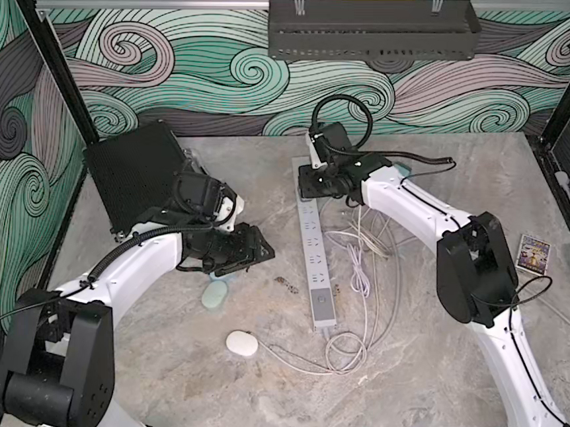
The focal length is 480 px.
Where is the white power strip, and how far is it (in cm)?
(322, 290), 93.4 cm
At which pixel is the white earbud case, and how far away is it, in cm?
(242, 342), 87.6 cm
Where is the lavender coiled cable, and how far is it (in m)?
(360, 281), 0.952 m
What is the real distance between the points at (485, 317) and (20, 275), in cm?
87.3
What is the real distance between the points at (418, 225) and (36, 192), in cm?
80.9
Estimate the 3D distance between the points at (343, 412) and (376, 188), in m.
0.40
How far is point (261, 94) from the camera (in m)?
1.18
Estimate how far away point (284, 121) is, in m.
1.24
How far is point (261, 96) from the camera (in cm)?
118.1
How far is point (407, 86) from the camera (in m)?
1.17
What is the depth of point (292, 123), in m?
1.23
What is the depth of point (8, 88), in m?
0.93
